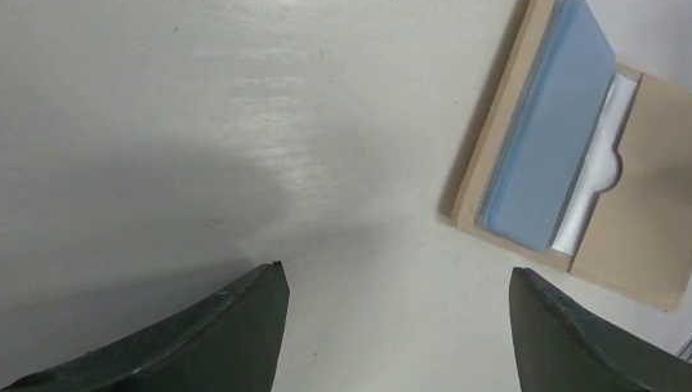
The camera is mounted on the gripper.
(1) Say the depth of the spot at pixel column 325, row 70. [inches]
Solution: About 6.0 in from the camera.
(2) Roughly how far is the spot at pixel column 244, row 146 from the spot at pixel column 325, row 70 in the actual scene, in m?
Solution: 0.031 m or so.
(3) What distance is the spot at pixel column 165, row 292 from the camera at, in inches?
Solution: It's roughly 5.5 in from the lens.
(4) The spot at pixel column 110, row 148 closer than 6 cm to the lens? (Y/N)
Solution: N.
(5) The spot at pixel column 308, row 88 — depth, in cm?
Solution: Its depth is about 15.1 cm.
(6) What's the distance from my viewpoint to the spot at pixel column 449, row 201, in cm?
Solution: That's 20.6 cm.
